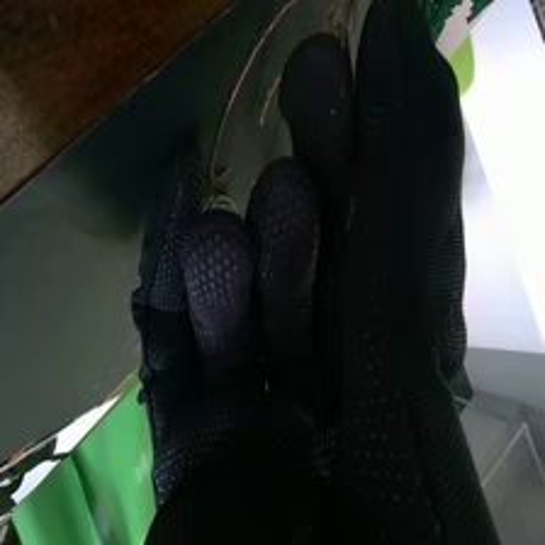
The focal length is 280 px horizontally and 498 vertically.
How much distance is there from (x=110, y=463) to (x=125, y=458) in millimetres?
65

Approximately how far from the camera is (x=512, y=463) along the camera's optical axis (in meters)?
3.436

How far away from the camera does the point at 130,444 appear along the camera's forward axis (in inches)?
50.74

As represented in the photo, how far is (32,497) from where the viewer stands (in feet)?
3.938

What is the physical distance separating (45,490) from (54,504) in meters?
0.056

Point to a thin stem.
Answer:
(232, 100)

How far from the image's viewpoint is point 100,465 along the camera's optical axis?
1.266 meters

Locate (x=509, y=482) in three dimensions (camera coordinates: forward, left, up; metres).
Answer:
(3.407, -2.929, -1.492)

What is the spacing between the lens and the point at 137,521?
127.3 centimetres

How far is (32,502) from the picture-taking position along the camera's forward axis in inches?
47.15

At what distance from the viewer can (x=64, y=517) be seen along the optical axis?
1.226m

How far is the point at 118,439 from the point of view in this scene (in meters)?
1.283

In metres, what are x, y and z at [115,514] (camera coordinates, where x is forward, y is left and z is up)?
(1.260, 0.738, -0.635)
